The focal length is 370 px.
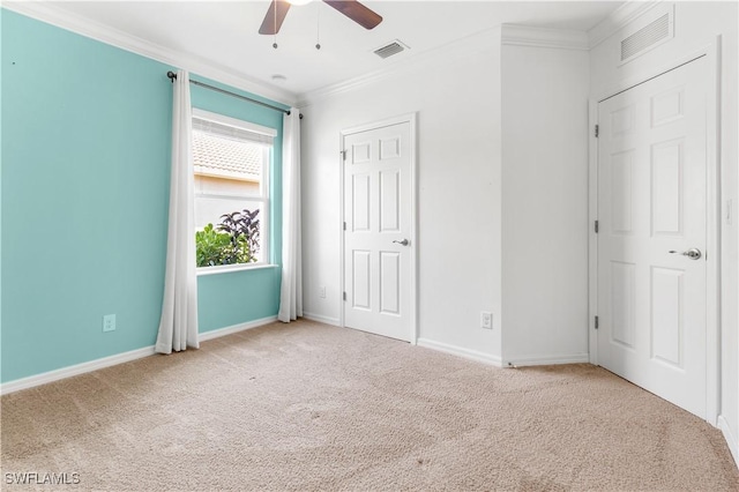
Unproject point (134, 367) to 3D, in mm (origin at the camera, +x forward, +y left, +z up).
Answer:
(2859, 1834, -951)

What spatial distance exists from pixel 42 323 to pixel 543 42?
4.25 meters

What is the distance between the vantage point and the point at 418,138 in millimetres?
3395

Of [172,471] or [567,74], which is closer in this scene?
[172,471]

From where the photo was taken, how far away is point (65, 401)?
91.0 inches

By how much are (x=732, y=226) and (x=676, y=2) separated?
1426 millimetres

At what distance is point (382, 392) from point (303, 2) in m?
2.37

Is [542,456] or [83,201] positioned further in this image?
[83,201]

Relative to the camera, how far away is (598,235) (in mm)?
2877

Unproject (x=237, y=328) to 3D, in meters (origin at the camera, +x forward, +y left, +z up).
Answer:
(3.86, 1.39, -0.87)

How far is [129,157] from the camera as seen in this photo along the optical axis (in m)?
3.01

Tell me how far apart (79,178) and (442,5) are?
2.93 metres

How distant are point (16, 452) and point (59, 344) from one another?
1.06 metres

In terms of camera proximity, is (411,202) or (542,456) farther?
(411,202)

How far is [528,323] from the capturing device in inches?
116

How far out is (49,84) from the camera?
2.58m

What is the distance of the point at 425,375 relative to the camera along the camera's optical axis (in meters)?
2.73

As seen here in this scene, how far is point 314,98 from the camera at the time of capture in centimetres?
422

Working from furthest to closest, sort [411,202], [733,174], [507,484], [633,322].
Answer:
[411,202] → [633,322] → [733,174] → [507,484]

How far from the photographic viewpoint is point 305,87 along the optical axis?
407 cm

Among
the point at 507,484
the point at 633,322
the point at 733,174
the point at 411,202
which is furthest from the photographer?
the point at 411,202

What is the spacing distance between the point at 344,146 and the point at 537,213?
2.10 m

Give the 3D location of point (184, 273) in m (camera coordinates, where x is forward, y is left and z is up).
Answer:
(3.26, 1.65, -0.24)
